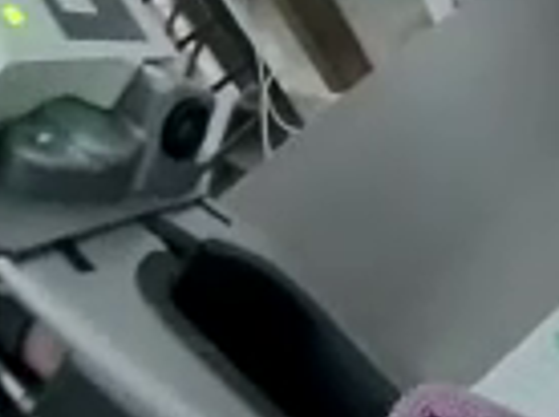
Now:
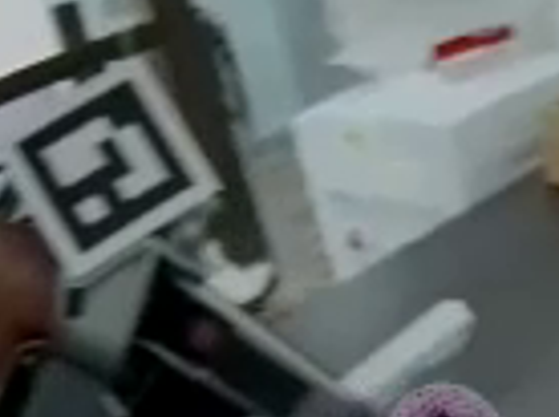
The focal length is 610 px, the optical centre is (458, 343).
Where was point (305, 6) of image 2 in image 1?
out of view
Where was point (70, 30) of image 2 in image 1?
out of view
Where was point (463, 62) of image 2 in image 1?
out of view
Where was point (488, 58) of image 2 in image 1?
out of view
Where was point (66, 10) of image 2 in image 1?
out of view
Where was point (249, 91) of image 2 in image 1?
out of view
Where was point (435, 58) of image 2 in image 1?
out of view
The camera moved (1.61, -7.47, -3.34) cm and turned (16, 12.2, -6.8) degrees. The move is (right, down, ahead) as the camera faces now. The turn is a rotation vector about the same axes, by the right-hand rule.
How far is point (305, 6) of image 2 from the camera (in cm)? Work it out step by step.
Same point in image 1: out of view, so can't triangulate
Depth by eye ~ 351.4 cm
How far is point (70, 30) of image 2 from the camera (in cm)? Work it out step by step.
Same point in image 1: out of view, so can't triangulate
Depth by eye ~ 223.0 cm
